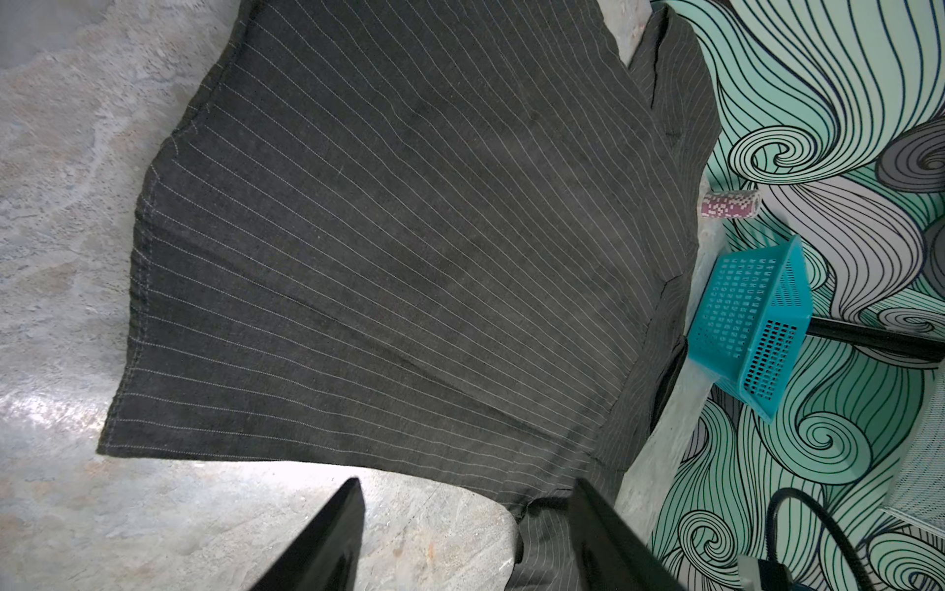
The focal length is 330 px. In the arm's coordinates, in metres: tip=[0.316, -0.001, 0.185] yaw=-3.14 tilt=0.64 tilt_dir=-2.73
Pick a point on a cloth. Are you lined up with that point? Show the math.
Cloth: at (415, 253)
Where the gripper would land if lowered straight down: (323, 333)
Error right in the picture ~ 0.074 m
Error up in the picture ~ 0.048 m
Picture right, in the arm's axes = (cos(yaw), sin(yaw)) = (cos(-3.14), sin(-3.14)) = (-1.000, -0.002)
Picture up, in the arm's axes = (-sin(yaw), cos(yaw)) = (0.002, -1.000)
Move = error right * picture right + error up * picture up = 0.074 * (-1.000, -0.002) + 0.048 * (0.002, -1.000) = (-0.074, -0.048) m
New position = tip + move = (0.316, -0.001) + (-0.074, -0.048) = (0.242, -0.049) m
Distance to move = sqrt((-0.074)**2 + (-0.048)**2) = 0.088 m
Lined up (within 0.02 m)? 0.088 >= 0.02, so no
